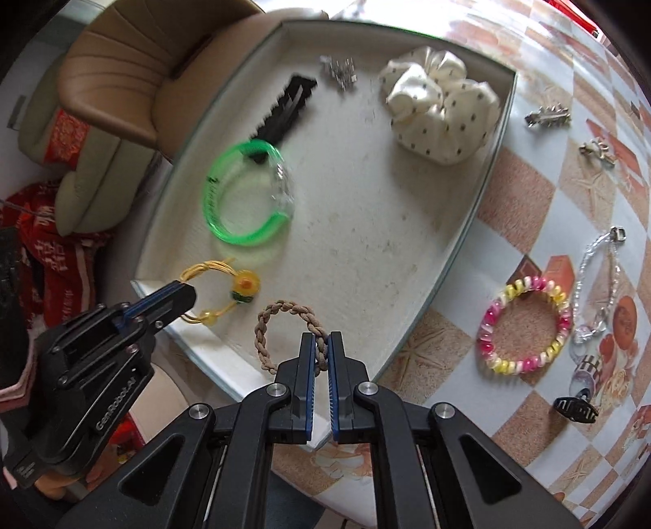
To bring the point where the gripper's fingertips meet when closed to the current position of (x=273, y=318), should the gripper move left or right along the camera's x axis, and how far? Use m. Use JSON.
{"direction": "left", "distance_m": 0.033}

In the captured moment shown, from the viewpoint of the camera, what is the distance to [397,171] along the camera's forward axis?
143mm

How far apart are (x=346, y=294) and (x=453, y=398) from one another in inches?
4.05

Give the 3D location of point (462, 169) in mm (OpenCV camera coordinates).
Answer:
(91, -69, 130)

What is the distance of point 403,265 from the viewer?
5.67 inches

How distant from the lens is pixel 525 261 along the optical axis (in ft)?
0.393

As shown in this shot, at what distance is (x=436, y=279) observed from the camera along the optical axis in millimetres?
113

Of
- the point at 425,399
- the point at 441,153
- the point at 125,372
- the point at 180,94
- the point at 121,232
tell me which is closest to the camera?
the point at 125,372

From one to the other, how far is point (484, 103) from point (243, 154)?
0.169m

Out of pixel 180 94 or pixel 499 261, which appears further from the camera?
pixel 180 94

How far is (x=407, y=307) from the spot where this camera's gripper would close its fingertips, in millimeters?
57

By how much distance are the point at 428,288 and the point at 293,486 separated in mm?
210

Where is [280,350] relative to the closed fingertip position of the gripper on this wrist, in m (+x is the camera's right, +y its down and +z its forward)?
(-0.028, 0.014, 0.041)

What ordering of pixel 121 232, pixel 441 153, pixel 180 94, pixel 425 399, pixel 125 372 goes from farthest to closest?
pixel 121 232 → pixel 180 94 → pixel 425 399 → pixel 441 153 → pixel 125 372

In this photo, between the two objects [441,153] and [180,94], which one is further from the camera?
[180,94]

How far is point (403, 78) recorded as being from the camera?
11.1 cm

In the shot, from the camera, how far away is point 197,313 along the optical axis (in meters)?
0.195

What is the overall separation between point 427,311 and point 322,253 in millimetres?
76

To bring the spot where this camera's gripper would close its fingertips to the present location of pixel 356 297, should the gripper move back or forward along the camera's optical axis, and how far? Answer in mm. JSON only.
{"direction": "forward", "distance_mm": 24}

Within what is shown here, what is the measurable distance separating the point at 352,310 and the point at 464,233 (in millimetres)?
81

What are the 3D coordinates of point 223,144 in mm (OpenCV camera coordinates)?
(-85, -119, 189)

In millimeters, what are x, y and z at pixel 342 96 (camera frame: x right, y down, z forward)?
(18, -137, 153)

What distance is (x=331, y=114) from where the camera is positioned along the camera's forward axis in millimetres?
156

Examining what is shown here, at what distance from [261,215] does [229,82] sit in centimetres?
12.9

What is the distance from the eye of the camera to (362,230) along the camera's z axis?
15.1cm

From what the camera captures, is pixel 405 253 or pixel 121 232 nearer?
pixel 405 253

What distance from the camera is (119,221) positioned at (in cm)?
101.0
